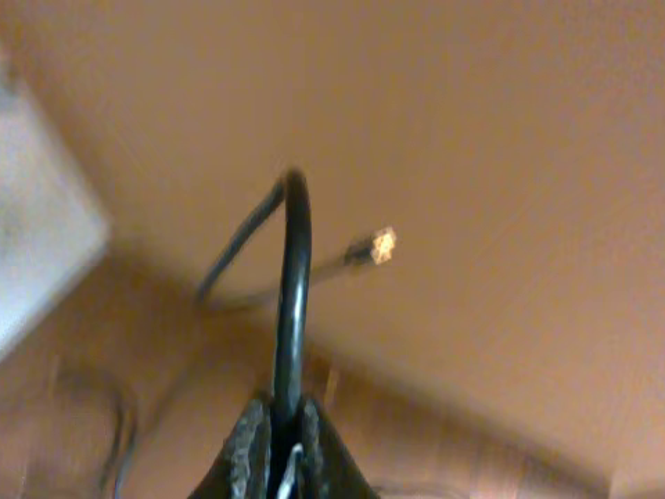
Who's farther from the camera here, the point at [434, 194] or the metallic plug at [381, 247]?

metallic plug at [381, 247]

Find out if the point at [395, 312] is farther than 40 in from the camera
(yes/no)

no

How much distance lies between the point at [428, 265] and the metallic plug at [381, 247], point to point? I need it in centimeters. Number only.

4.6

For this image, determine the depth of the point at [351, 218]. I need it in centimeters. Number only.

42.1

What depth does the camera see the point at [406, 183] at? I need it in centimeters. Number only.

36.0

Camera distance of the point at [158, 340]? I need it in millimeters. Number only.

666

